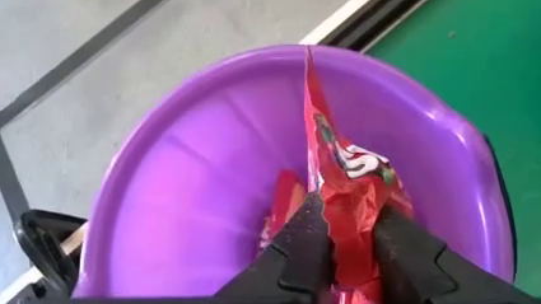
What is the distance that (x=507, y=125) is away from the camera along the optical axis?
0.268 metres

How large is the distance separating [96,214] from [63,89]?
1.520 meters

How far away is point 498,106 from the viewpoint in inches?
10.74

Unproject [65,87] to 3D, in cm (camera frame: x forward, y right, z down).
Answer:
(153.0, -72.7, -23.3)

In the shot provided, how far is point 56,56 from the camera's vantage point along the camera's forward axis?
159.1 centimetres

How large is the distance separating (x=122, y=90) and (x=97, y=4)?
1.384ft

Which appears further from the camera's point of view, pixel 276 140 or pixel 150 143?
pixel 276 140

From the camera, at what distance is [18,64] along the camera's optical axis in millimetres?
1635

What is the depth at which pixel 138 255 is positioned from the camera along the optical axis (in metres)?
0.193

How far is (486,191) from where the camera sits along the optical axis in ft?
0.454

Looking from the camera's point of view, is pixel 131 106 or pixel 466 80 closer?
pixel 466 80

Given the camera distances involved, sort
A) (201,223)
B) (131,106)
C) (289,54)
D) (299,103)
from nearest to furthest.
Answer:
(289,54), (299,103), (201,223), (131,106)

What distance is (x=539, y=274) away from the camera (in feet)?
0.783

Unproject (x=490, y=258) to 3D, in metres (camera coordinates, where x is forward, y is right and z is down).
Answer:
(0.135, 0.075, 0.036)

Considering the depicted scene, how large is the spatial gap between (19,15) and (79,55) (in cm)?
39.4

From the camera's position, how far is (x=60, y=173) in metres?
1.419

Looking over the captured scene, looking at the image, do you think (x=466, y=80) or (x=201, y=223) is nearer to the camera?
(x=201, y=223)

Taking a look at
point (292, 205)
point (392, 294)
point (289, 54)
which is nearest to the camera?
point (392, 294)

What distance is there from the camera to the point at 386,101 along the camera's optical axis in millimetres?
168

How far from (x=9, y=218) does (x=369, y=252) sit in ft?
5.294

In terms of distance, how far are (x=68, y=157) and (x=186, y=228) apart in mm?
1363

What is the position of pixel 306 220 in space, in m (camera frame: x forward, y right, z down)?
(0.087, 0.008, 0.014)

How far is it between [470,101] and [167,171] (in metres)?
0.210
